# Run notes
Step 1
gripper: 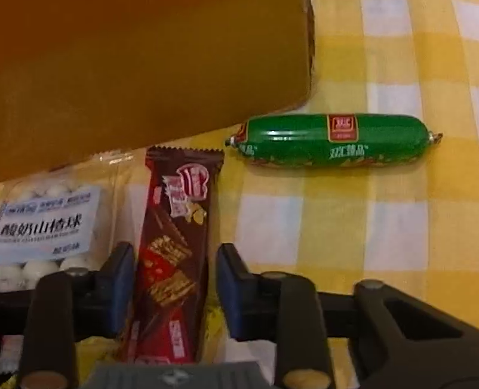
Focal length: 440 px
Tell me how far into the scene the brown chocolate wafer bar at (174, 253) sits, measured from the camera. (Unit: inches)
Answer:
6.5 inches
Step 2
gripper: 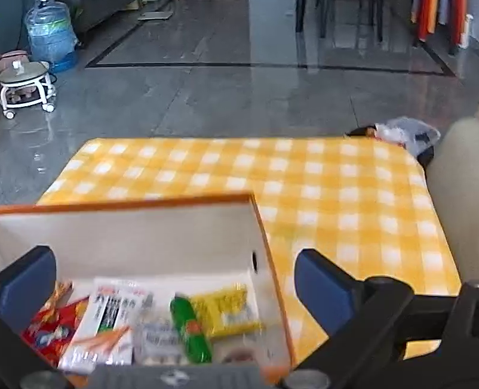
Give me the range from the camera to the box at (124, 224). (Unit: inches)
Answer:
17.8 inches
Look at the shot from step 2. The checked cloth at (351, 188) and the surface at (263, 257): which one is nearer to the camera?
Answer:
the surface at (263, 257)
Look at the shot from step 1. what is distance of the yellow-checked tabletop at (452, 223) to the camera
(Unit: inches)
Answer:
7.1 inches
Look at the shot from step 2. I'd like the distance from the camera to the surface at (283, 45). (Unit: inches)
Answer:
103.4 inches
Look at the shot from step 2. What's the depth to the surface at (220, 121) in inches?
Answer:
70.7 inches
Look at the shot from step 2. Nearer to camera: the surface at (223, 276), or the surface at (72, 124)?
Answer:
the surface at (223, 276)
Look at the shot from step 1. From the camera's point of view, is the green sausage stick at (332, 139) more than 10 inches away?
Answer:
no
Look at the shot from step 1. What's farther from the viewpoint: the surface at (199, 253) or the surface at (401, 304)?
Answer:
the surface at (199, 253)
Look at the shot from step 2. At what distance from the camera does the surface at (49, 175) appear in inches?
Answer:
56.9 inches
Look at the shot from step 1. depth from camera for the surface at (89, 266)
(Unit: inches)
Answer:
6.3 inches
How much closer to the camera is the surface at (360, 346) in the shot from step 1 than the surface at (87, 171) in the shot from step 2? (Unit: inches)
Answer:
24.3 inches
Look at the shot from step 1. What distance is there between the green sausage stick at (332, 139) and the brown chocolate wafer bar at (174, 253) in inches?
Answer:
3.1 inches
